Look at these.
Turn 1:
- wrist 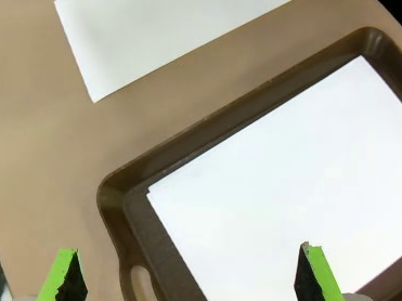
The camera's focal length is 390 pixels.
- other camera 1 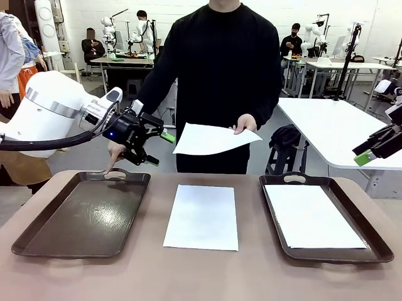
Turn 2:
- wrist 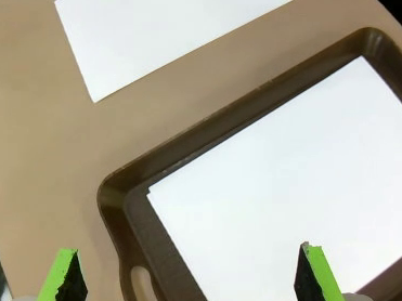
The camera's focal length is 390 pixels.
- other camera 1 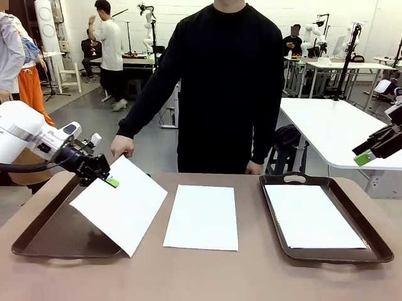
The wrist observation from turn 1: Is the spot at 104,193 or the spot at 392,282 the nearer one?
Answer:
spot at 392,282
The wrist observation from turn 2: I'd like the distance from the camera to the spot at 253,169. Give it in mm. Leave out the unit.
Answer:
421
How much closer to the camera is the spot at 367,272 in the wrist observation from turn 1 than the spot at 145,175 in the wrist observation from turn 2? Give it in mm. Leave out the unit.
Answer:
65
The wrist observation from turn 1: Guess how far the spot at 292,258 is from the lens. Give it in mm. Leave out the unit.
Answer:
385
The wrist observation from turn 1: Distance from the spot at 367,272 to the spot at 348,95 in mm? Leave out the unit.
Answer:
198
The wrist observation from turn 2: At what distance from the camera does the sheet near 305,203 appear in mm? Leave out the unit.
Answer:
400
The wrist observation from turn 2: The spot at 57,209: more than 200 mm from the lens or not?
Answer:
yep
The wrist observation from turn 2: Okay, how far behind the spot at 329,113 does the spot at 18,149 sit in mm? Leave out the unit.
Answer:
64
